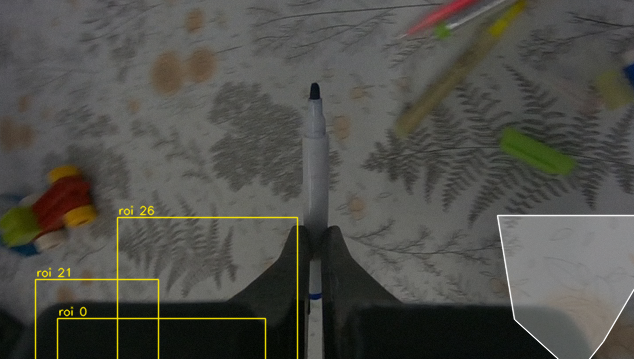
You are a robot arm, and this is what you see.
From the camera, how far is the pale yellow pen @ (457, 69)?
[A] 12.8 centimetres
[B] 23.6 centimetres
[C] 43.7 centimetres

B

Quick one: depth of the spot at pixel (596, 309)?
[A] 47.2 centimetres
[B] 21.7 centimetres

B

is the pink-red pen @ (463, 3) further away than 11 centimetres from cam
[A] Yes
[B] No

A

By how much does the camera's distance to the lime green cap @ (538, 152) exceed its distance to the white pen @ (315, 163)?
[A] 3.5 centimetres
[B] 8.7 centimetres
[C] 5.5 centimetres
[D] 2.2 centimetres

B

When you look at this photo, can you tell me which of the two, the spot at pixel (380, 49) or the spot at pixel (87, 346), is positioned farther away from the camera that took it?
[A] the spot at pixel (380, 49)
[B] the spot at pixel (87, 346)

A

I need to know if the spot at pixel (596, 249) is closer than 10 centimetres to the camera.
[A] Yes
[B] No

B

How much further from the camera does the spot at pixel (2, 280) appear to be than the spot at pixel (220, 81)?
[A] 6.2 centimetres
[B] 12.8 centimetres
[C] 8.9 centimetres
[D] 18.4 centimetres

D

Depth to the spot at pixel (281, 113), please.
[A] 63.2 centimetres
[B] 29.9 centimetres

B

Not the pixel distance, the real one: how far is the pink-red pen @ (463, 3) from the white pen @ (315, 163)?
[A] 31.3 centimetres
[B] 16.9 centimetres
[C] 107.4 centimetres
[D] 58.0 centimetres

B

